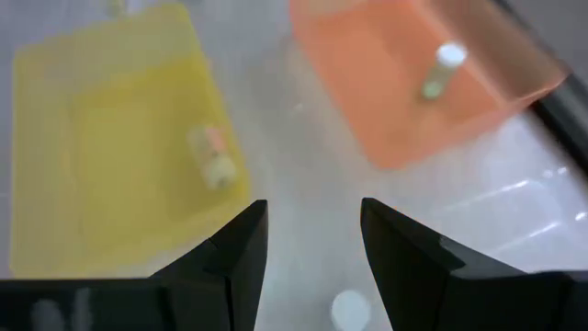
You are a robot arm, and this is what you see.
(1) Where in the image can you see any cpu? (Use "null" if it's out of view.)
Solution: null
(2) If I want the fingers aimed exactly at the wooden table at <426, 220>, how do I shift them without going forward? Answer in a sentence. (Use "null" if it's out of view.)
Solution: null
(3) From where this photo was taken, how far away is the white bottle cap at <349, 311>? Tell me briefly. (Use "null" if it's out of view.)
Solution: Around 195 millimetres.
